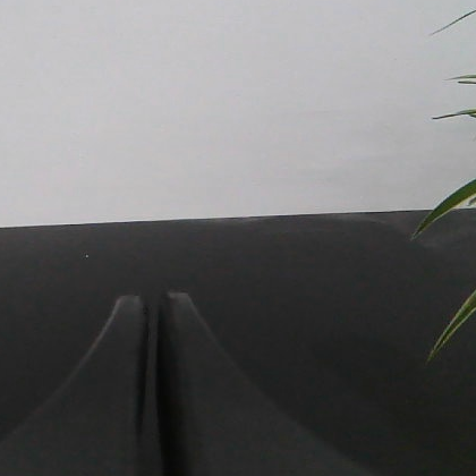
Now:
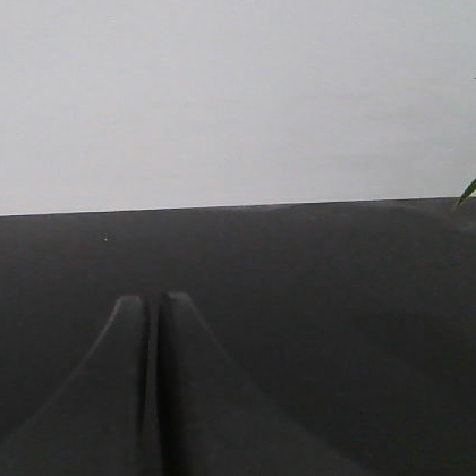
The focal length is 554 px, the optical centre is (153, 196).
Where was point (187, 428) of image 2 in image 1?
on the gripper
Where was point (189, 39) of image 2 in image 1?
[169, 58]
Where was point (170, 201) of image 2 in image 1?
[151, 213]
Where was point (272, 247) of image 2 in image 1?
[247, 265]
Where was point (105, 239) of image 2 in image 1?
[87, 255]
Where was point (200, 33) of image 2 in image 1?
[179, 53]
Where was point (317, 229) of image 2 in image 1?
[291, 244]
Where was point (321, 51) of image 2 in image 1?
[296, 71]
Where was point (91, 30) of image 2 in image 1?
[73, 49]
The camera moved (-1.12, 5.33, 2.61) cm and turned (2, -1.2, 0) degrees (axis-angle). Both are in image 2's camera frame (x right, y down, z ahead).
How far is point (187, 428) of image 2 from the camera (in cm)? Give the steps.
Match in image 1: it moves with the camera, so can't triangulate
Depth by eye: about 7.2 cm
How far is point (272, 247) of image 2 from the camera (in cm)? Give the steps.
Match in image 1: (247, 265)
Lens distortion: small
Corrected for the turn = (247, 265) rotated by (-2, 1.2, 0) degrees = (259, 285)
Parallax in y = 285 - 247 = 38 px
Pixels from centre = 285 - 196 = 89 px
Depth = (focal length * move down - pixels from centre * move ahead) / parallax = (554 * 5.33 - 89 * 2.61) / 38 = (2952.82 - 232.29) / 38 = 2720.53 / 38 = 71.6 cm
